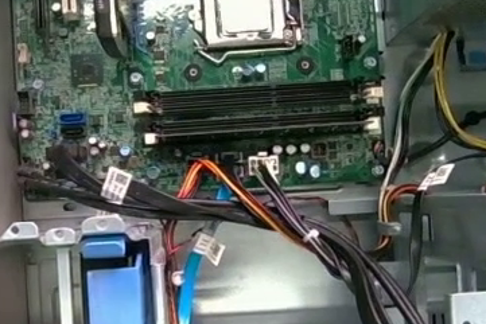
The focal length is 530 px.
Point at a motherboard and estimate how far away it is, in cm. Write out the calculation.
Location: (194, 7)
Opposite edges: (14, 30), (374, 23)
Size in pixels = √((374 - 14)² + (30 - 23)²) = 360 px
True size ≈ 24.2 cm
Depth = focal length · true size / size in pixels = 530 · 24.2 / 360 = 35.6 cm
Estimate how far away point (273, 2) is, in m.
0.351
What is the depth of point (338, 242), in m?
0.295
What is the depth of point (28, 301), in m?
0.370
